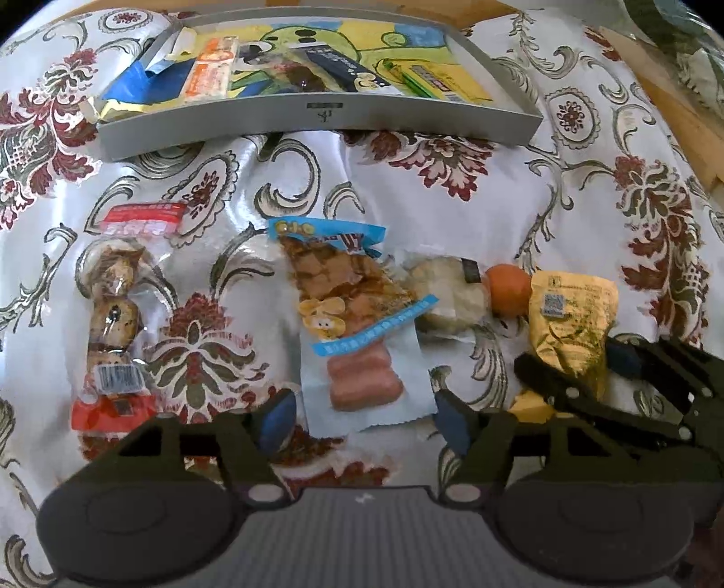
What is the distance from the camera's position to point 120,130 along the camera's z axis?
0.526 feet

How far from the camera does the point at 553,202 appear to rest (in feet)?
0.78

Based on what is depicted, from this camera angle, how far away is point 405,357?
16.7cm

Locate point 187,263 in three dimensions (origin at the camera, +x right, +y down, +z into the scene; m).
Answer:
(-0.100, -0.029, 0.170)

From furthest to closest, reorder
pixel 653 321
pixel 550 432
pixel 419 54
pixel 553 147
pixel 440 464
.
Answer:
pixel 419 54, pixel 553 147, pixel 653 321, pixel 440 464, pixel 550 432

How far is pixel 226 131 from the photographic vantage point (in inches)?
7.68

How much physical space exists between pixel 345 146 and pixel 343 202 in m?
0.05

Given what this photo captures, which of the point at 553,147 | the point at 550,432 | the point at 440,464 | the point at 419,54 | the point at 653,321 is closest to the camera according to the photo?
the point at 550,432

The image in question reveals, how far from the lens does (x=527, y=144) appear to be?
24.8 cm

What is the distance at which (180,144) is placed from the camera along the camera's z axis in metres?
0.19

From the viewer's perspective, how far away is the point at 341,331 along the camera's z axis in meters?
0.16

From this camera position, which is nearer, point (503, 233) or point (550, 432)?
point (550, 432)

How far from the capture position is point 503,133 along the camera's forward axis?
0.763 ft

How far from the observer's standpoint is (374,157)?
0.718ft

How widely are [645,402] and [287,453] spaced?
0.691 ft

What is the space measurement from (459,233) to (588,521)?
0.20 metres

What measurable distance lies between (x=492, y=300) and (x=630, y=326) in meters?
0.10

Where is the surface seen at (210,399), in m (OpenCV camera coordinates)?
(-0.079, 0.043, 0.155)

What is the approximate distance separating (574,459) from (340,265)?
14.2 cm

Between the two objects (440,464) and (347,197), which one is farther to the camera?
(347,197)

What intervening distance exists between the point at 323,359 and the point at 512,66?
367 millimetres

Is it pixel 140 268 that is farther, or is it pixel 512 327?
pixel 512 327

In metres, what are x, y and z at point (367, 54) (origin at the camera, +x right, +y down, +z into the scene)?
(0.003, -0.284, 0.285)
